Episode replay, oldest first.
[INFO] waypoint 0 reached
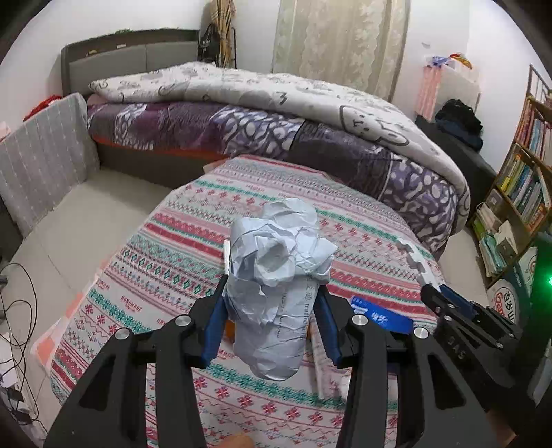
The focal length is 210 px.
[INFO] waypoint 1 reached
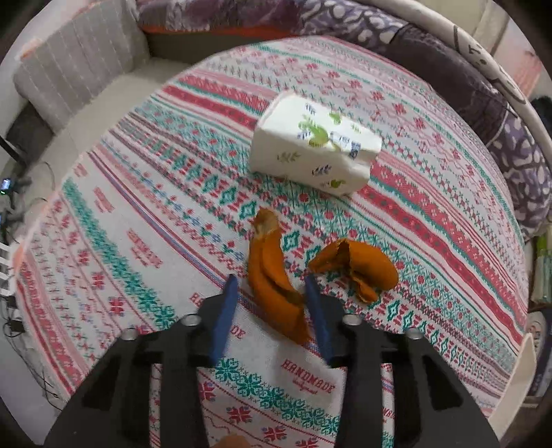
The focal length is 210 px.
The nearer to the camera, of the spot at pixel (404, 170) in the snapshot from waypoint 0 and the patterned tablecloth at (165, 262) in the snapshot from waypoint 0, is the patterned tablecloth at (165, 262) in the snapshot from waypoint 0.
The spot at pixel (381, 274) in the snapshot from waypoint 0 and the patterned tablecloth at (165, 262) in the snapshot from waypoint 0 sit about 13.9 inches from each other.
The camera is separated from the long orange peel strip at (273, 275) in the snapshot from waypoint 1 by 4.5 inches.
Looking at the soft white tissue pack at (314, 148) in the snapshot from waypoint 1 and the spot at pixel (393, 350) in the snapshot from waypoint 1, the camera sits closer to the spot at pixel (393, 350) in the snapshot from waypoint 1.
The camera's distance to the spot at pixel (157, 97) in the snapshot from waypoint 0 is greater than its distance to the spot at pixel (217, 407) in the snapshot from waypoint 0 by 20.0 inches.
